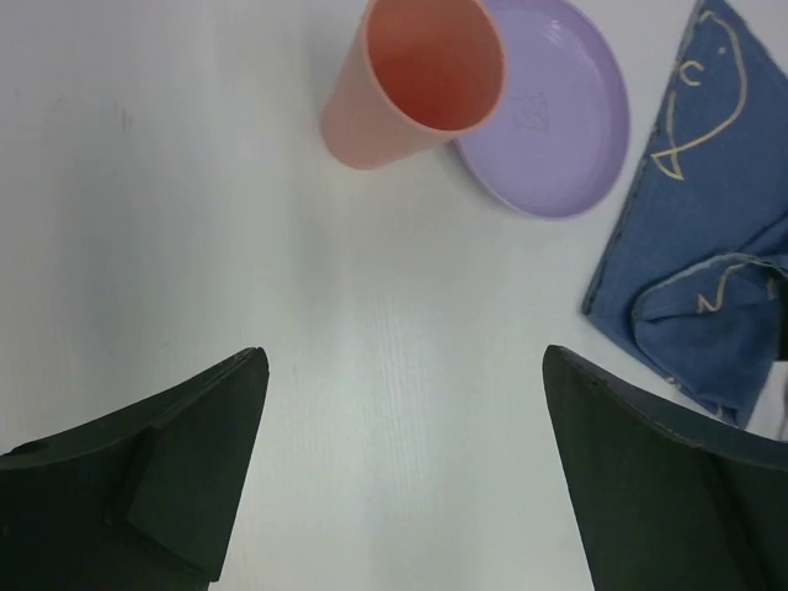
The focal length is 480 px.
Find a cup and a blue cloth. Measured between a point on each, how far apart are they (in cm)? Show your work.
Cup: pixel (422, 76), depth ≈ 31.3 cm
Blue cloth: pixel (682, 294), depth ≈ 49.9 cm
Gap across the image ≈ 31.4 cm
Depth gap = 49.9 - 31.3 = 18.6 cm
Total distance = √(gap across the image² + depth gap²) = √(31.4² + 18.6²) = 36.5 cm
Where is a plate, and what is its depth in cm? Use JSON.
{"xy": [548, 154], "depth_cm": 43.8}
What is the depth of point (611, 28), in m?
0.479
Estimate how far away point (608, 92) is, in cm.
47.2
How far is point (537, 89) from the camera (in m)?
0.435
